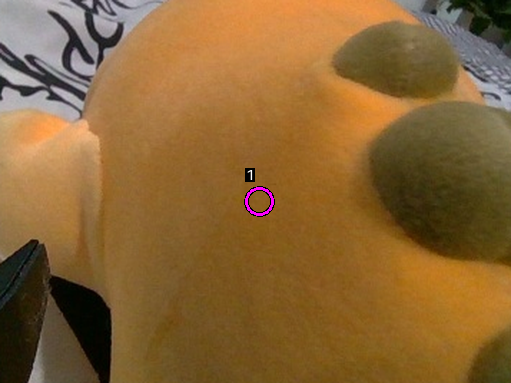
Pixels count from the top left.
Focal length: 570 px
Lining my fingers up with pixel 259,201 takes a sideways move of 4 millimeters to the left.
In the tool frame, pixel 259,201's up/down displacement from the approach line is 23 millimeters up.
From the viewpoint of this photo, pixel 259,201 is 77 millimeters away.
